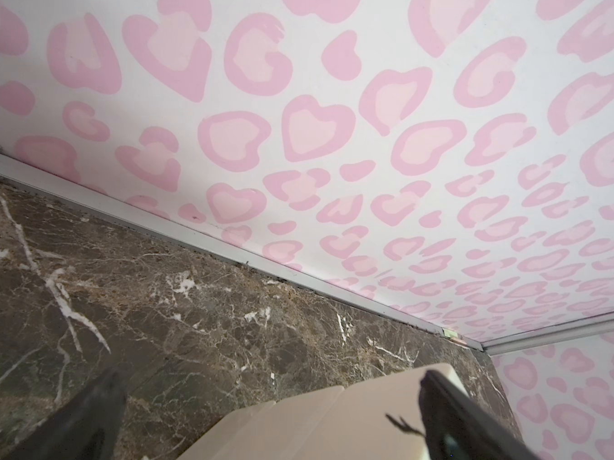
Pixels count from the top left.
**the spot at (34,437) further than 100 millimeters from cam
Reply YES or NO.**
NO.

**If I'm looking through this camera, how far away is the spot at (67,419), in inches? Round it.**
3 inches.

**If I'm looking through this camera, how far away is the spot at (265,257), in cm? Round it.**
45 centimeters.

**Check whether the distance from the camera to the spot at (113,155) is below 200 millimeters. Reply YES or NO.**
NO.

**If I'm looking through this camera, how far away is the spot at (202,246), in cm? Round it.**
36 centimeters.

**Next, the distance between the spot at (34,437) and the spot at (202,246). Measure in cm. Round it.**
31 centimeters.

